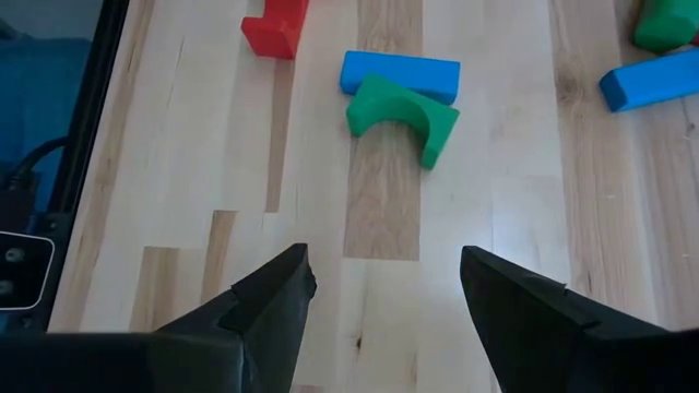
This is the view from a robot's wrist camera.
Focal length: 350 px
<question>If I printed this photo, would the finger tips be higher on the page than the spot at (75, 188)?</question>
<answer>nope</answer>
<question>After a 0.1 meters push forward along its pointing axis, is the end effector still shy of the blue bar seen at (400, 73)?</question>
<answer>yep</answer>
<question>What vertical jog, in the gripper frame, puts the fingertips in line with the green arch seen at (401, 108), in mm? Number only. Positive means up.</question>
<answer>30</answer>
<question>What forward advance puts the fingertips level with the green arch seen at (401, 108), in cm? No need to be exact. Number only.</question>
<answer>13</answer>
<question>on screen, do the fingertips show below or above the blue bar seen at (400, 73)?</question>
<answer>below</answer>
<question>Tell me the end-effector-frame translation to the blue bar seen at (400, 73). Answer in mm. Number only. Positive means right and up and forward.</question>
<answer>[17, 50, 145]</answer>
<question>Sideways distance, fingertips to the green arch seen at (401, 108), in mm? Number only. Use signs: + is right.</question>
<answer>16</answer>
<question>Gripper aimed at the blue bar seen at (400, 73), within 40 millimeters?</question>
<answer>nope</answer>
